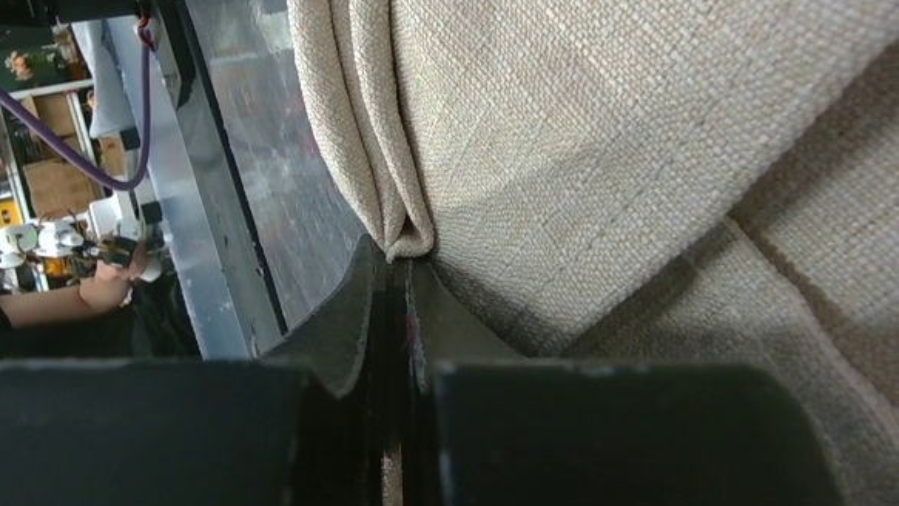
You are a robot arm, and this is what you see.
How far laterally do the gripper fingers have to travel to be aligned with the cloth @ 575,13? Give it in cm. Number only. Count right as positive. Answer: 2.6
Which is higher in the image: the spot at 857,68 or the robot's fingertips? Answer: the spot at 857,68
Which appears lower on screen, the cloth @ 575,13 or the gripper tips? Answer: the gripper tips
